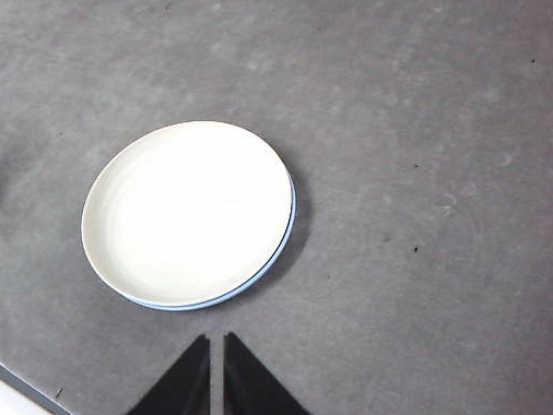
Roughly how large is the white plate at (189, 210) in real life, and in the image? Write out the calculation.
Real size ≈ 19.8 cm
Edge pixels: (103, 279), (273, 152)
Size in pixels = √((273 - 103)² + (279 - 152)²) = 212 px
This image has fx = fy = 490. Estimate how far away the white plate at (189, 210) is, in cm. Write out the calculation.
Distance = focal length · real size / size in pixels = 490 · 19.8 / 212 = 45.8 cm
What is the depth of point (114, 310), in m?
0.462
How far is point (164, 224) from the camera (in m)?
0.484
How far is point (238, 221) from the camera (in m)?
0.462
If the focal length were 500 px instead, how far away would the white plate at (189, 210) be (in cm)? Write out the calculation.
Distance = focal length · real size / size in pixels = 500 · 19.8 / 212 = 46.7 cm
